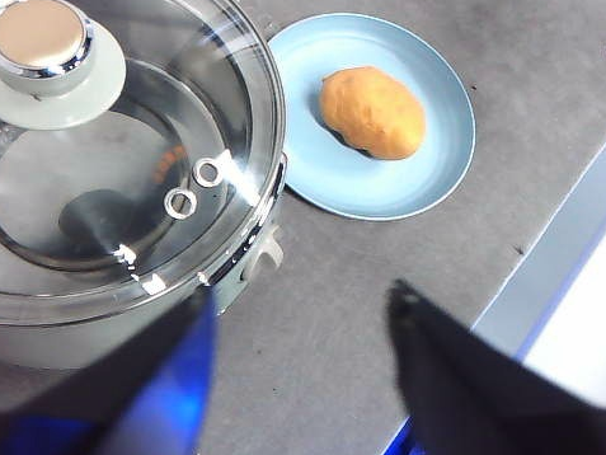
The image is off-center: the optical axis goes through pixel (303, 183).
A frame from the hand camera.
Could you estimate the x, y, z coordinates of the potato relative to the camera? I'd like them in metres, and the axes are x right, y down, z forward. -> [0.053, -0.056, 0.447]
